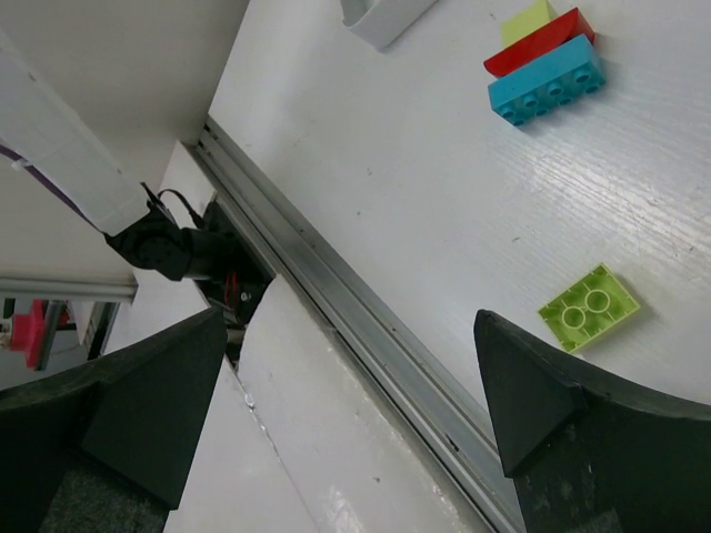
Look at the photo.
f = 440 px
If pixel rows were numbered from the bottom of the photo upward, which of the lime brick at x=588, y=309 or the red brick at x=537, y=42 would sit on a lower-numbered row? the lime brick
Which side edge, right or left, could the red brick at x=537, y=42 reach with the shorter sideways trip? right
